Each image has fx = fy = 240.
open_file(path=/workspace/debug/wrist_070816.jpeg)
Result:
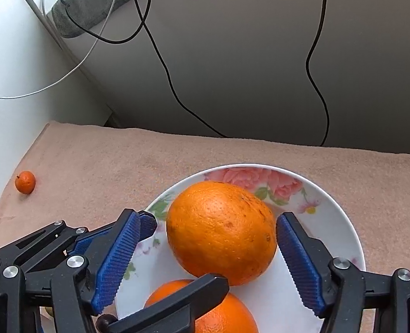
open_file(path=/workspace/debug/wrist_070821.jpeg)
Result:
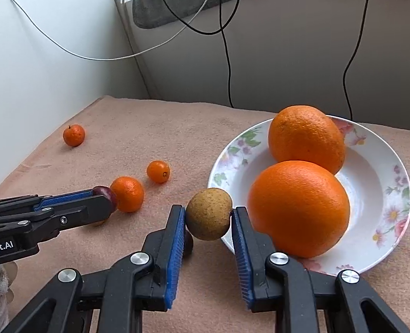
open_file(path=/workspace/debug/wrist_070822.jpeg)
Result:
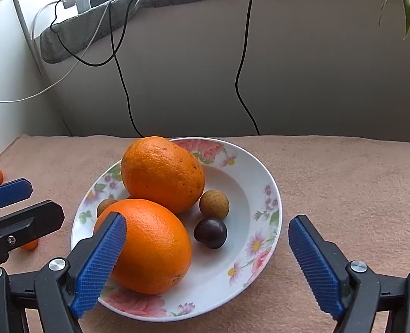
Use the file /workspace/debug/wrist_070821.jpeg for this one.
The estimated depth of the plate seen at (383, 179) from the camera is 6.7 in.
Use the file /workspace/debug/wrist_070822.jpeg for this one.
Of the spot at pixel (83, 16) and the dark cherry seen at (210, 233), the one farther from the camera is the spot at pixel (83, 16).
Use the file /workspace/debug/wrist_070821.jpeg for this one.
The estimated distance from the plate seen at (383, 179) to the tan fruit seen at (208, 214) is 6.6 in.
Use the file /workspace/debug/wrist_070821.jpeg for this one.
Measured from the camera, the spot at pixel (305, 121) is 6.7 in away.
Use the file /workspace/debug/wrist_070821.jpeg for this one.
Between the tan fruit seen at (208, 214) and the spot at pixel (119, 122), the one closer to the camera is the tan fruit seen at (208, 214).
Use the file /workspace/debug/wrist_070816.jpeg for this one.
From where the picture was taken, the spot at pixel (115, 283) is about 3.1 in away.
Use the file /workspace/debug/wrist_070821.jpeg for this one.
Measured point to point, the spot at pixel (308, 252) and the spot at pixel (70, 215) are 6.1 in apart.
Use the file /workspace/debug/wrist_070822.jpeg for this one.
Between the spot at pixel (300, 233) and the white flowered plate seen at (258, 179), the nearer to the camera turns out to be the spot at pixel (300, 233).
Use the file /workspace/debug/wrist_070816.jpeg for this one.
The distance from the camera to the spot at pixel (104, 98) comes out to 21.5 in.
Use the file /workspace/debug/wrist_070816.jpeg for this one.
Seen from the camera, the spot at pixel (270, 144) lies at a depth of 8.9 in.
